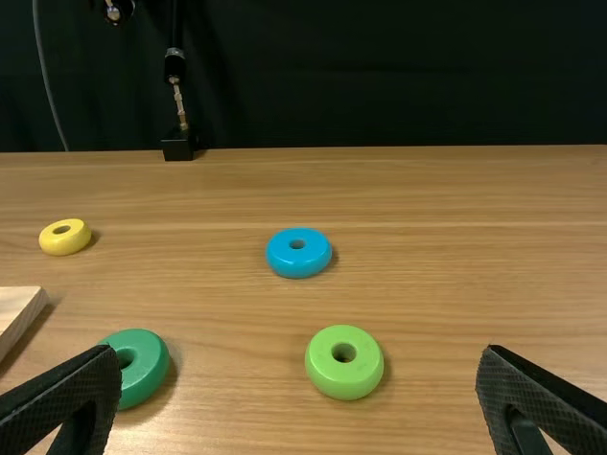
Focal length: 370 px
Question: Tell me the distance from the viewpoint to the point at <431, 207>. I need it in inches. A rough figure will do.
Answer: 18 in.

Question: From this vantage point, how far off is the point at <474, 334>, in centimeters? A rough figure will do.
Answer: The point at <474, 334> sits about 29 cm away.

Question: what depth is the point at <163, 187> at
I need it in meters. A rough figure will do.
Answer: That's 0.51 m.

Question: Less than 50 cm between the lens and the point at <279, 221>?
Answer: yes

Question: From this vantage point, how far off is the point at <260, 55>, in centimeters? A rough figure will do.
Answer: Approximately 64 cm.

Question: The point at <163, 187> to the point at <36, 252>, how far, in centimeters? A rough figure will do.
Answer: I'd say 17 cm.

